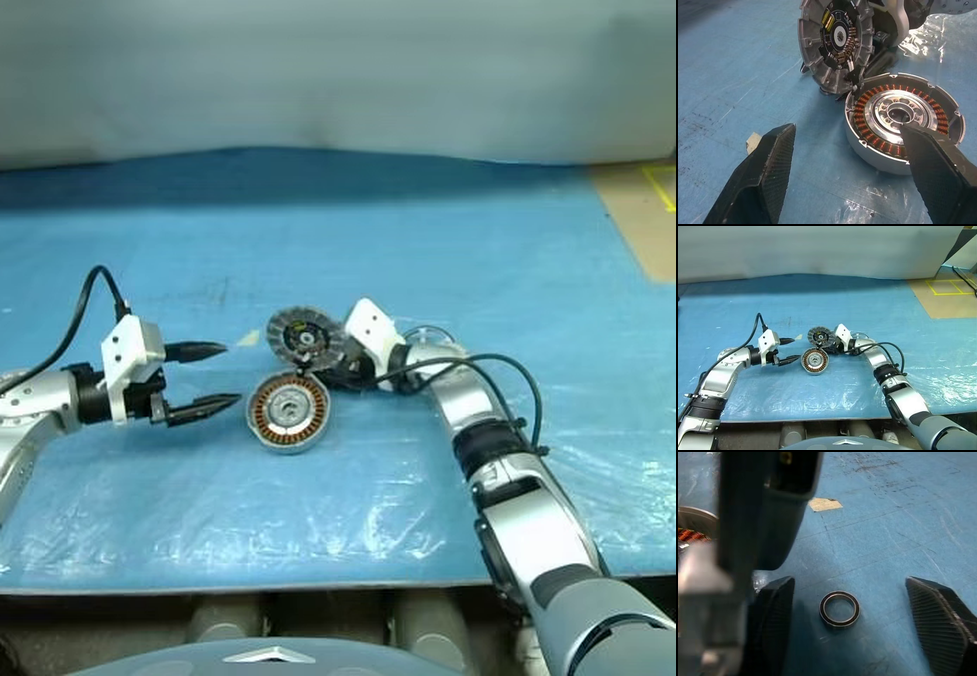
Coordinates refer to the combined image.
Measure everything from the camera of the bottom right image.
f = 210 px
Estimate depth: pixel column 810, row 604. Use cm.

About 10.8 cm.

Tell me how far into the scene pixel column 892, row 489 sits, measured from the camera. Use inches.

About 7.7 in.

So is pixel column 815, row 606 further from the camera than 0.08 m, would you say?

Yes.

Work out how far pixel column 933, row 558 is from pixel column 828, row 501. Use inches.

About 3.7 in.

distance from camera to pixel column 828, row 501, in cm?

About 17.7 cm.

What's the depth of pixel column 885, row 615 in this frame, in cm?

About 10.5 cm.

